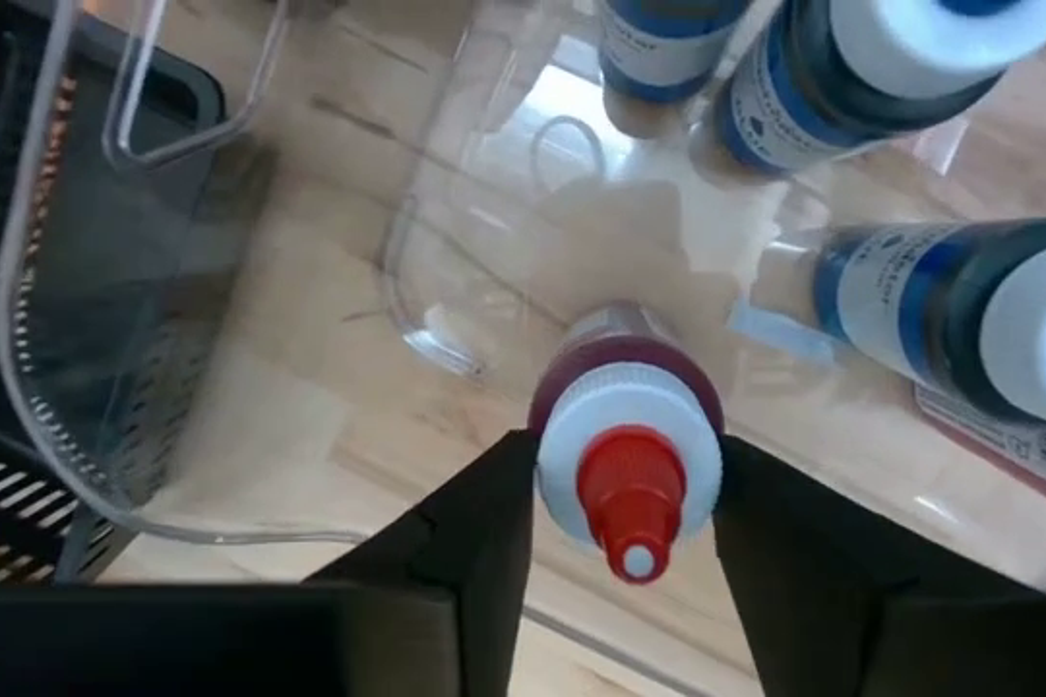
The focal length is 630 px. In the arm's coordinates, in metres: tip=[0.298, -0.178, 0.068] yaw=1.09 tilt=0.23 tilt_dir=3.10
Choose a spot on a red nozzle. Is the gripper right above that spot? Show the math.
Red nozzle: at (626, 475)
Where the gripper would land: (626, 458)
Offset right in the image ≈ 0.000 m
Offset up in the image ≈ 0.007 m, after correcting for the viewing angle (in raw pixels, the point is below the landing spot)
Image right, in the arm's axes = (cos(yaw), sin(yaw)) = (cos(1.09), sin(1.09)) = (0.462, 0.887)
Image up, in the arm's axes = (-sin(yaw), cos(yaw)) = (-0.887, 0.462)
Move = offset right × image right + offset up × image up = 0.000 × (0.462, 0.887) + 0.007 × (-0.887, 0.462) = (-0.006, 0.003) m
New position = tip + move = (0.298, -0.178) + (-0.006, 0.003) = (0.292, -0.175) m
Length of the move = √((-0.006)² + 0.003²) = 0.007 m
Lined up (within 0.02 m)? 0.007 < 0.02, so yes
